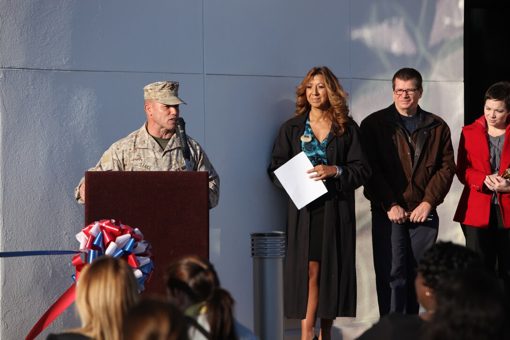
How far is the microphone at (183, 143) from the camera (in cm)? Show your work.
Edges: (178, 117), (188, 171)
Actual size across the line of sight: about 29.9 cm
Apparent size = sqrt((188 - 178)^2 + (171 - 117)^2) = 55 px
Focal length: about 1450 px
Distance from the camera = focal length * actual size / apparent size = 1450 * 29.9 / 55 = 788.3 cm
